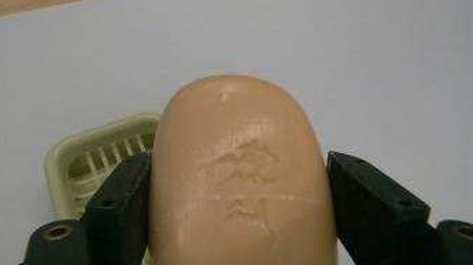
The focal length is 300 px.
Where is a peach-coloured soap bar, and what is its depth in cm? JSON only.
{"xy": [242, 228], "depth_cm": 7.6}
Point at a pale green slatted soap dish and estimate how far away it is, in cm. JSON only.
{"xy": [85, 156], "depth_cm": 19.5}
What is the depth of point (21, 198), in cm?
19.8
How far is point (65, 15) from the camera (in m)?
0.299
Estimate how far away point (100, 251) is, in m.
0.069
